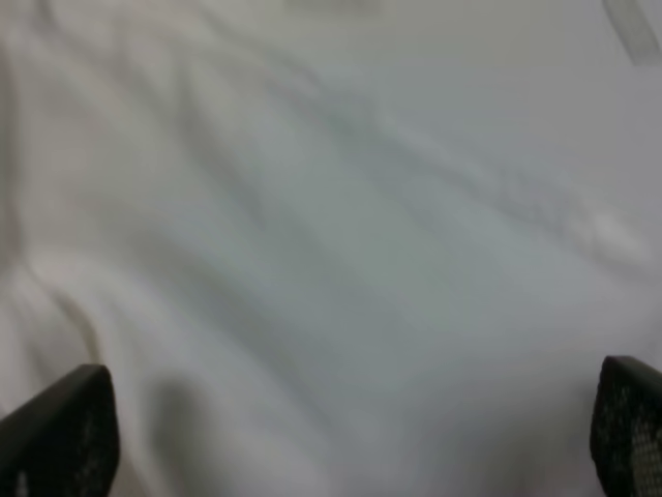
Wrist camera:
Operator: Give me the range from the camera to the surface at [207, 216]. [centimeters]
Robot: approx. 17.9 centimeters
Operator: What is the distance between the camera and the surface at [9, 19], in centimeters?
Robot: approx. 16.8 centimeters
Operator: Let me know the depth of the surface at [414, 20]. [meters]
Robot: approx. 0.195 meters
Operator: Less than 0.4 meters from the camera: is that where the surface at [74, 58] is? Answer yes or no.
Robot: yes
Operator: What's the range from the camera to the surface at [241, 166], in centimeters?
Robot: approx. 18.1 centimeters
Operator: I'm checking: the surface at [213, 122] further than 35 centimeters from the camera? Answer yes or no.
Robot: no
